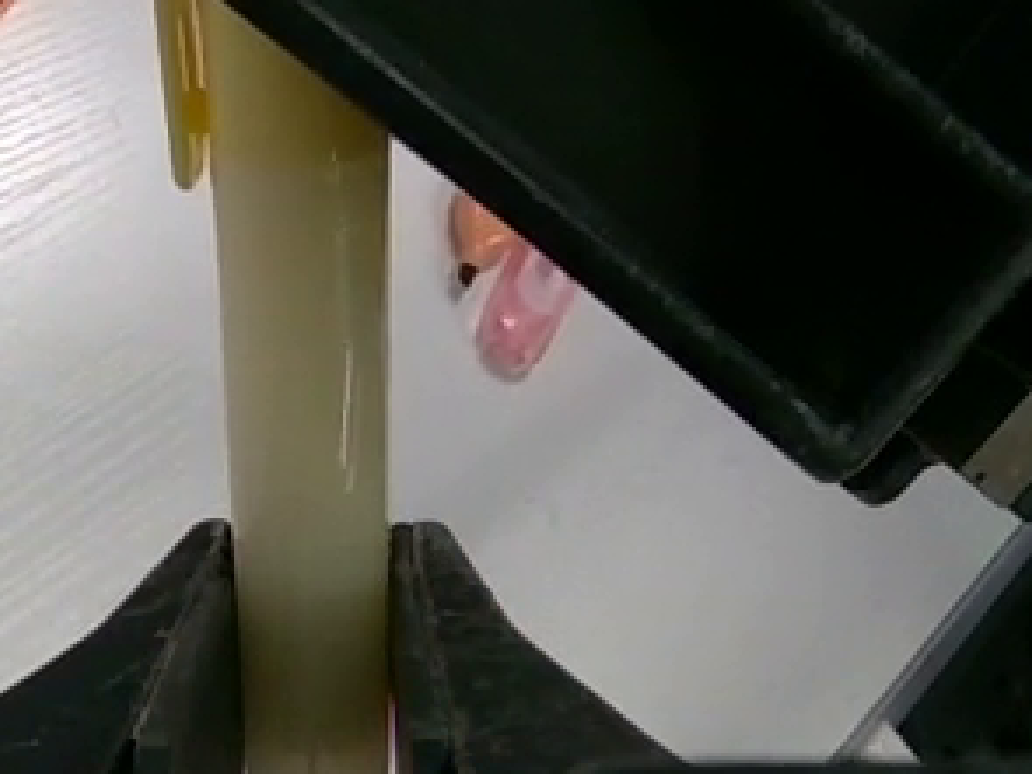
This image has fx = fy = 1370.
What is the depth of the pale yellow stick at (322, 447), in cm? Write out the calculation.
Actual size ~ 1.4 cm
Edges: (228, 454), (381, 444)
Size in the image = sqrt((381 - 228)**2 + (454 - 444)**2) = 153 px
Depth = focal length * actual size / size in the image = 1370 * 1.4 / 153 = 12.5 cm
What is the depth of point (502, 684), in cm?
9.5
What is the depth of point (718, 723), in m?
0.42
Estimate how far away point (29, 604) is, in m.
0.33
